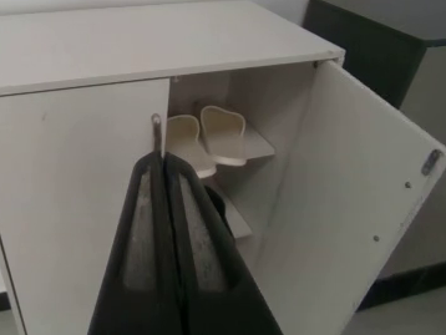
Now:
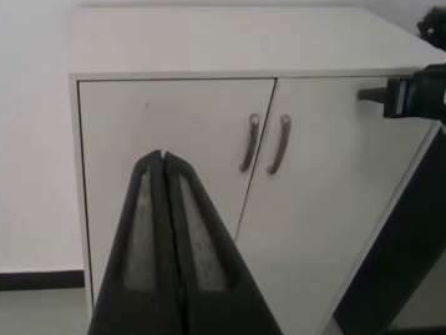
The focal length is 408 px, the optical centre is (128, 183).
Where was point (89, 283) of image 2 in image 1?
[15, 304]
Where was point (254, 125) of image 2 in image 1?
[157, 124]
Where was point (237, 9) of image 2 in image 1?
[131, 10]
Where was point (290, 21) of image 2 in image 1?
[183, 19]
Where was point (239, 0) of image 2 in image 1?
[133, 1]
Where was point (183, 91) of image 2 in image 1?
[80, 99]
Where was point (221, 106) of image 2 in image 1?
[121, 110]
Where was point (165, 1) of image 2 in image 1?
[57, 7]
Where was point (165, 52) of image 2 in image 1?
[57, 61]
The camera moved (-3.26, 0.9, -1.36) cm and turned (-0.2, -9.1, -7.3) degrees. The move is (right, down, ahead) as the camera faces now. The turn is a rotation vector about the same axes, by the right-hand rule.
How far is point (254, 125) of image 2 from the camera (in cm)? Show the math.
Match in image 1: (157, 124)
Lens distortion: small
Corrected for the turn = (157, 124) rotated by (0.2, 9.1, 7.3) degrees = (231, 129)
Shift in x = 231 - 254 = -23 px
Pixels from centre = 231 - 128 = 103 px
Depth = (focal length × move right - pixels from centre × move ahead) / shift = (408 × (-3.26) - 103 × (-1.36)) / (-23) = (-1330.08 - (-140.08)) / (-23) = -1190 / (-23) = 51.7 cm
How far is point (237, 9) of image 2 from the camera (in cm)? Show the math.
Match in image 1: (131, 10)
Lens distortion: small
Corrected for the turn = (131, 10) rotated by (0.2, 9.1, 7.3) degrees = (219, 11)
Shift in x = 219 - 237 = -18 px
Pixels from centre = 219 - 128 = 91 px
Depth = (focal length × move right - pixels from centre × move ahead) / shift = (408 × (-3.26) - 91 × (-1.36)) / (-18) = (-1330.08 - (-123.76)) / (-18) = -1206.32 / (-18) = 67.0 cm
